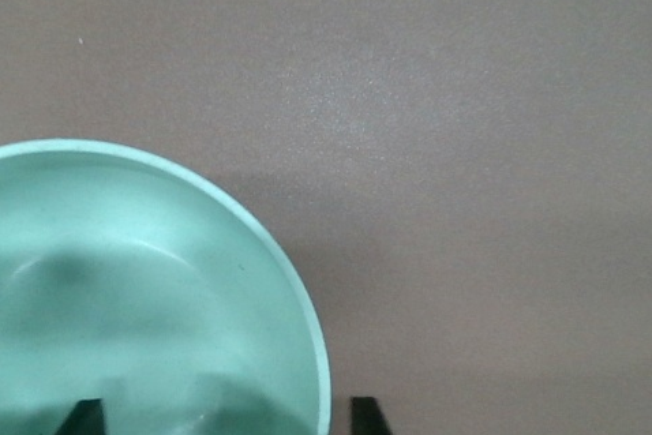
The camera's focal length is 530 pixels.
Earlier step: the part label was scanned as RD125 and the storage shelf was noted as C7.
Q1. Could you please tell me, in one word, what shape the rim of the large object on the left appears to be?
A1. Round

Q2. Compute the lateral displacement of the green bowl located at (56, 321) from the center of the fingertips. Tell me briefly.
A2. About 5.7cm to the left, I think.

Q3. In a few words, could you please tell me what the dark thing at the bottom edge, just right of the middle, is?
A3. A gripper finger tip

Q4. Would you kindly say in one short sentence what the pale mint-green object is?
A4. It is a bowl.

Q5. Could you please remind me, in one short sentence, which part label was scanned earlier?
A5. The part label scanned earlier was RD125.

